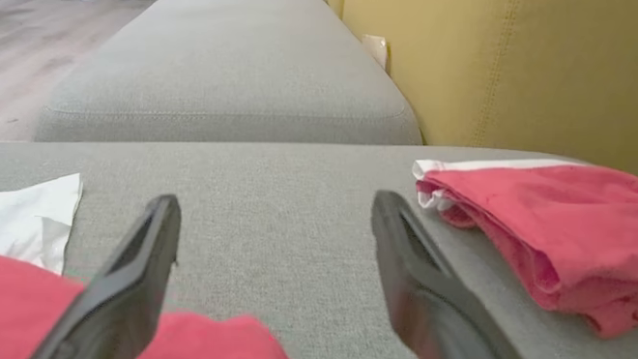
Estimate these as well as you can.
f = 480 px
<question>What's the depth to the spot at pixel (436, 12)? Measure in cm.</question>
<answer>72.1</answer>
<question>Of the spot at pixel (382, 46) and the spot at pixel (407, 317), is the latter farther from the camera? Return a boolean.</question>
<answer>false</answer>
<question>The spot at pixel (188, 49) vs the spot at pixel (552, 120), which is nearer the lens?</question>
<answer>spot at pixel (552, 120)</answer>
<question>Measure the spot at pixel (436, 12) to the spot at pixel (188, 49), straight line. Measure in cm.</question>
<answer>39.4</answer>
